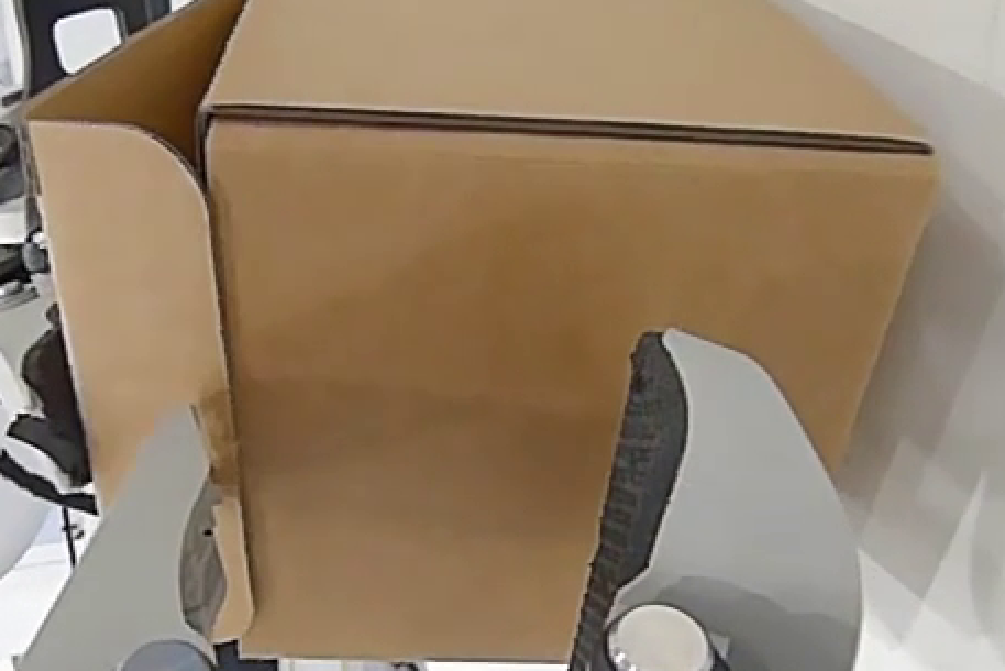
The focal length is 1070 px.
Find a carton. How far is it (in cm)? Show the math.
Position in the image: (493, 335)
Edges: (61, 301), (892, 325)
Span in the image = √((892 - 61)² + (325 - 301)²) = 831 px
Actual span ≈ 9.9 cm
Depth = focal length × actual span / span in the image = 1070 × 9.9 / 831 = 12.7 cm
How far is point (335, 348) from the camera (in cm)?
12.5
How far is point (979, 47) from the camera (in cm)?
12.8
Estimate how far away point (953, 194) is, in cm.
13.5
